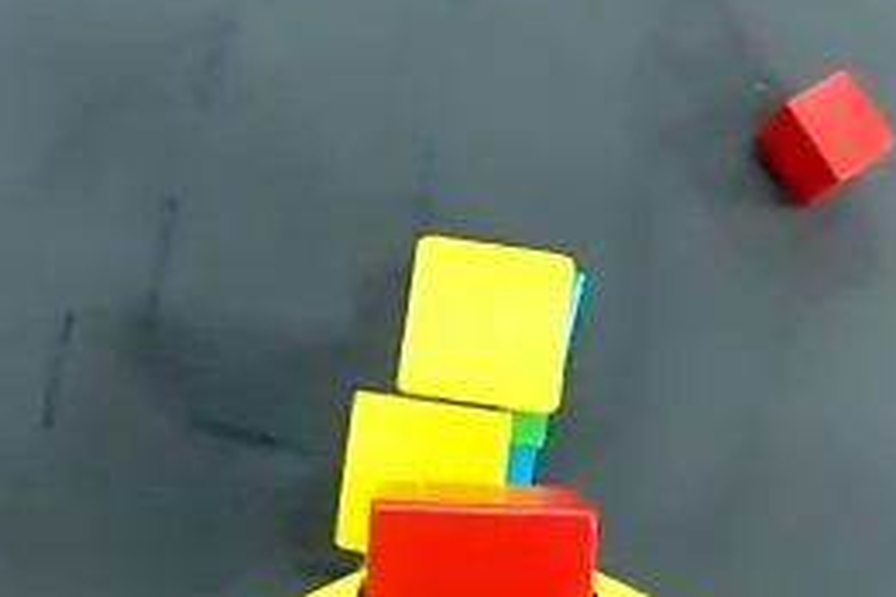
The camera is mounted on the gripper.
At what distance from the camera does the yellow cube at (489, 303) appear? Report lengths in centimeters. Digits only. 13.8
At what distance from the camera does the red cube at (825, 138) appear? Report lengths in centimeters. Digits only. 20.4
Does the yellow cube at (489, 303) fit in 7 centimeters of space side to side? yes
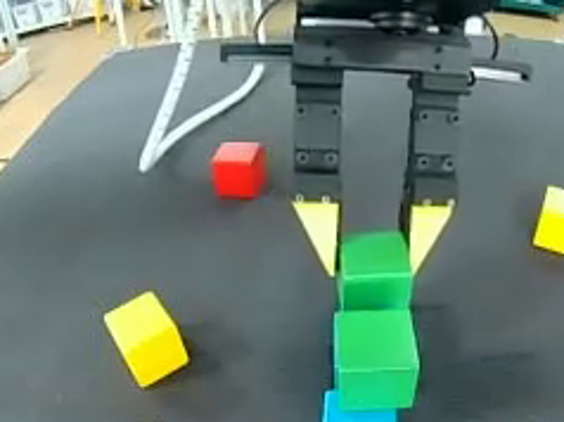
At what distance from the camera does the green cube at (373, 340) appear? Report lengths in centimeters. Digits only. 18.6
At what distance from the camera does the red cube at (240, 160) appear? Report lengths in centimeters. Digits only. 33.8
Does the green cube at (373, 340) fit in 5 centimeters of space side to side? yes
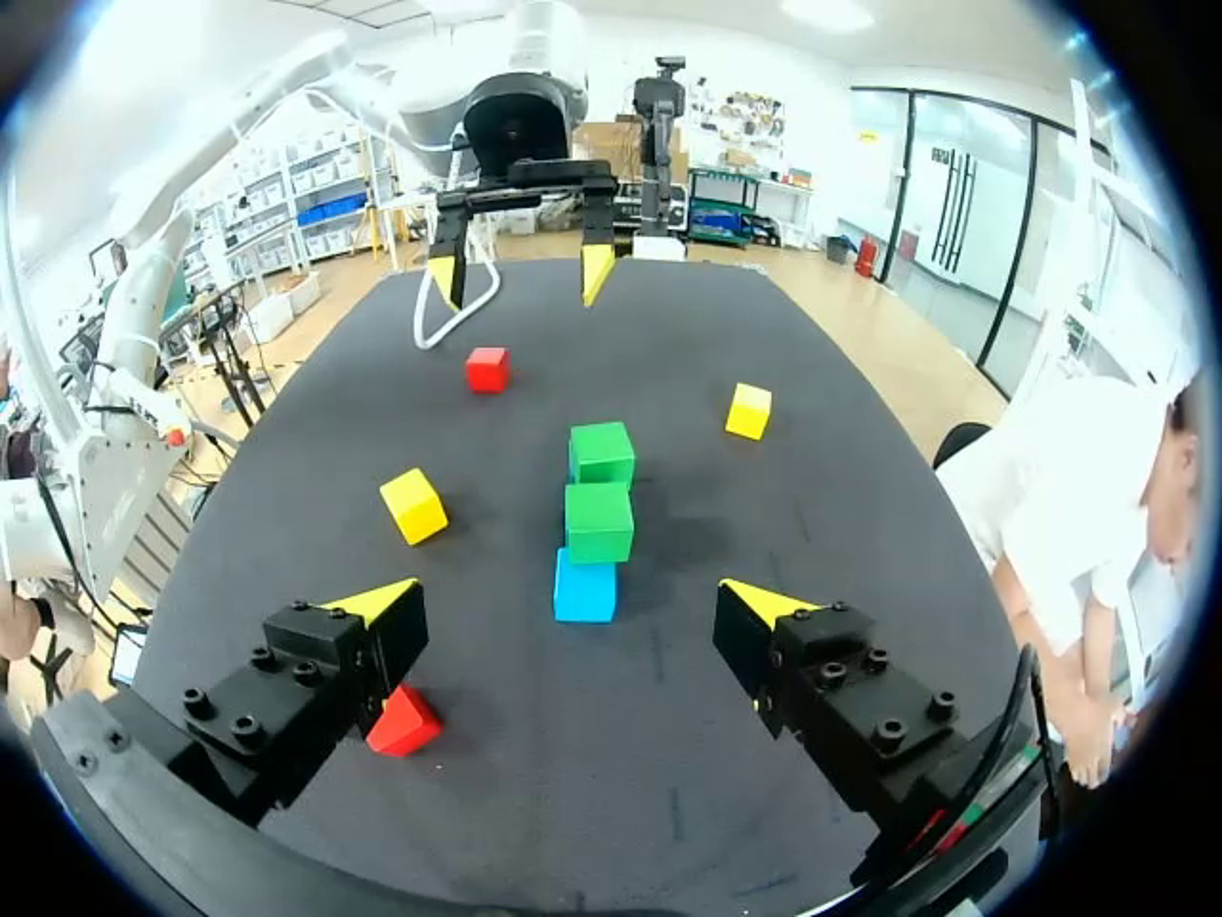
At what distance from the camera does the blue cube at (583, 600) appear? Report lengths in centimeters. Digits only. 18.7
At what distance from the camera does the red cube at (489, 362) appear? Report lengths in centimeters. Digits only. 33.8
